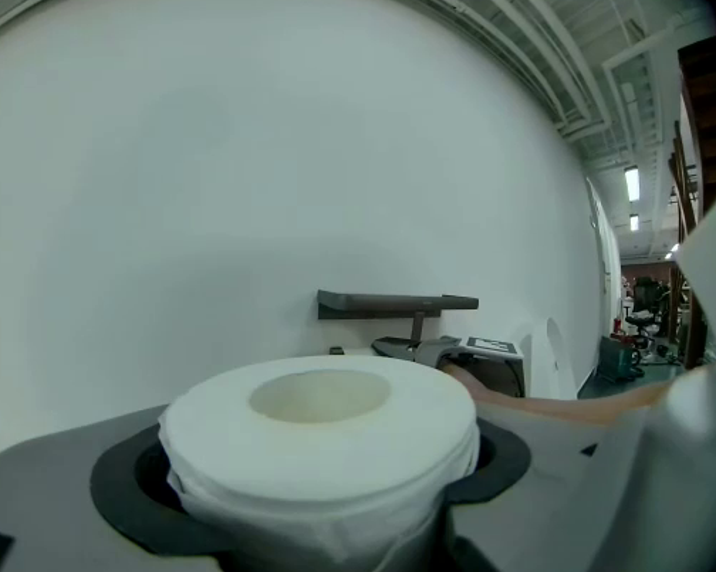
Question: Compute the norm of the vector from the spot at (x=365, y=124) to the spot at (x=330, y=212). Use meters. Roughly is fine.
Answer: I'd say 0.25 m.

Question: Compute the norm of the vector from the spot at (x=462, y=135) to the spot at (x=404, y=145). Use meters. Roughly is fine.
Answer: I'd say 0.29 m.

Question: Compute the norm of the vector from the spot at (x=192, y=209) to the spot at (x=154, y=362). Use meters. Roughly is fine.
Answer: I'd say 0.26 m.

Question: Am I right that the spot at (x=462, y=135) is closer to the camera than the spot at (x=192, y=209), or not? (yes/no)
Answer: No.

